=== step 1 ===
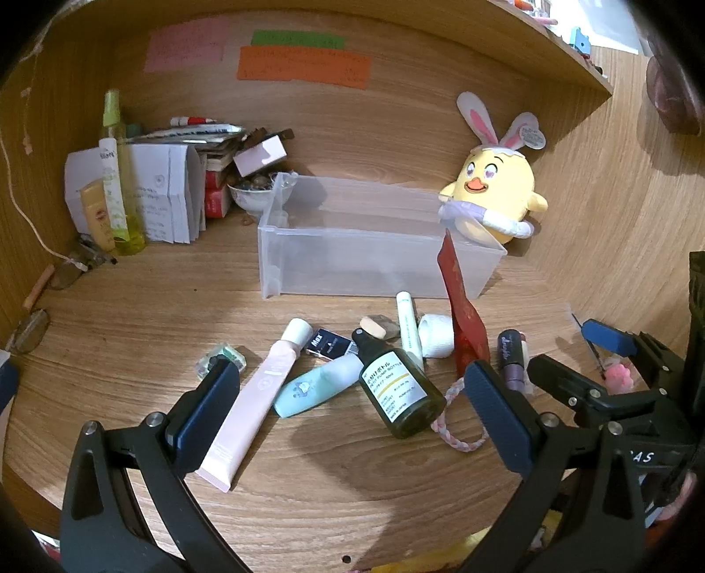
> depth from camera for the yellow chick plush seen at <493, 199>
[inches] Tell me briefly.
I'd say 14.3 inches.
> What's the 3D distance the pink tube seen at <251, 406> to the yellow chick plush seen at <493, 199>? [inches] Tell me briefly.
Around 16.2 inches, point to point.
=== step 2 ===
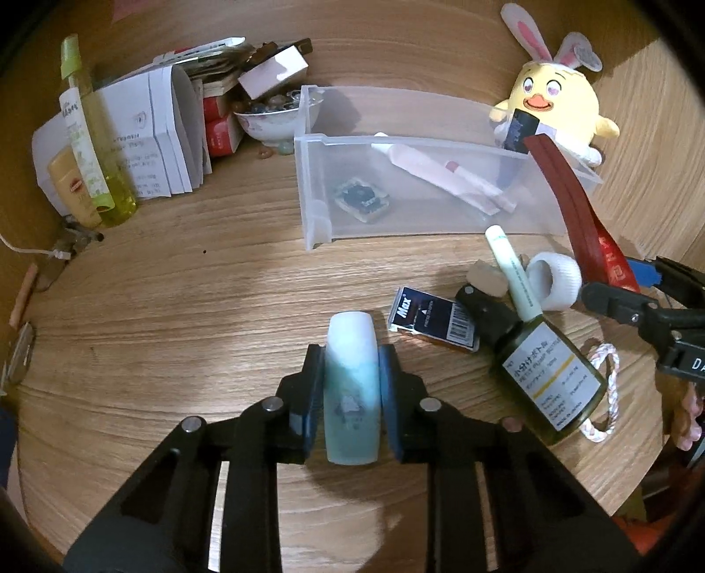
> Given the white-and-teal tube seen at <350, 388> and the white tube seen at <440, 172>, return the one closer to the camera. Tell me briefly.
The white-and-teal tube sits closer.
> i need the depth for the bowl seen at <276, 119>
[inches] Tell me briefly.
Close to 9.2 inches.
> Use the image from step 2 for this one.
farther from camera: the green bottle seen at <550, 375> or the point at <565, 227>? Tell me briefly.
It would be the point at <565, 227>.
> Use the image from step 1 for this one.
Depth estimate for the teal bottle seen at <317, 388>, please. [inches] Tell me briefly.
About 6.9 inches.
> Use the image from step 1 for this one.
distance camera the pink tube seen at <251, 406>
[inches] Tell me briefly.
It's roughly 6.3 inches from the lens.
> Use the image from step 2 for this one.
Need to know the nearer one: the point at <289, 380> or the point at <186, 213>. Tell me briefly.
The point at <289, 380> is closest.
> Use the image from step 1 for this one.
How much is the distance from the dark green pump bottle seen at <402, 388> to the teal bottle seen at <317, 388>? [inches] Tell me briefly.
The distance is about 2.3 inches.
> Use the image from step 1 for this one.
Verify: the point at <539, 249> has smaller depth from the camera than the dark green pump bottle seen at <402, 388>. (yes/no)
no
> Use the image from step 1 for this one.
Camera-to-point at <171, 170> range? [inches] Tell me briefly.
9.6 inches or so.
